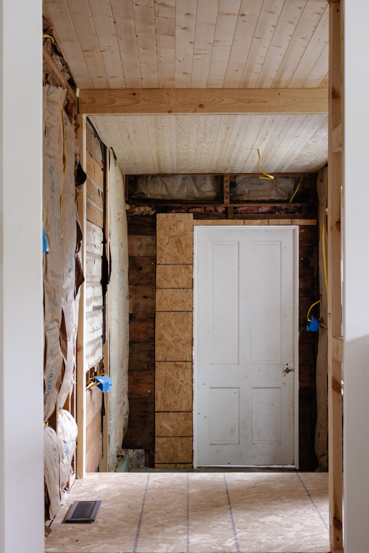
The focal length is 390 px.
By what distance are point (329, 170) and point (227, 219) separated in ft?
7.69

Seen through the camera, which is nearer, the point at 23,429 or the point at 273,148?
the point at 23,429

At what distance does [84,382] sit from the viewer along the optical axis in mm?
2215

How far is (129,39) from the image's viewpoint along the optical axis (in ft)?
5.98

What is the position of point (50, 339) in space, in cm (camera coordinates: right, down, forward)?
(-57, 27, 166)

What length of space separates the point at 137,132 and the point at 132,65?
78cm

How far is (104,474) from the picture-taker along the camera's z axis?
227 cm

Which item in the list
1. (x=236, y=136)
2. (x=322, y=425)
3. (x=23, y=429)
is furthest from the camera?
(x=322, y=425)

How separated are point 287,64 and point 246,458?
338cm

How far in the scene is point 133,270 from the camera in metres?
3.93

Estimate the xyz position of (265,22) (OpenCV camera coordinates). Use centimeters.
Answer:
(36, -114, 173)

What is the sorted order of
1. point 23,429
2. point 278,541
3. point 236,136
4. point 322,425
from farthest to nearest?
point 322,425 > point 236,136 > point 278,541 > point 23,429

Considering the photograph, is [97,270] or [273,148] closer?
[97,270]

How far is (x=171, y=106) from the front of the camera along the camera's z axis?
2.26 meters

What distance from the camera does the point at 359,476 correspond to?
3.89 feet

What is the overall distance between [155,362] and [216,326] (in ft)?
2.31

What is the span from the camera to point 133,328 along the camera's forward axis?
3.91 m

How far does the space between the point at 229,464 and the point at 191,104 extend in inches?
128

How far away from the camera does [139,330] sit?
3.91 m

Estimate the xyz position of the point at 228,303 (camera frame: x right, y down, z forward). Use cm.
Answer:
(44, 27, 384)

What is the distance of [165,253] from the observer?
383 cm

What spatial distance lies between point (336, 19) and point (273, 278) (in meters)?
2.55

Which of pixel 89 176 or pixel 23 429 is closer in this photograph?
pixel 23 429
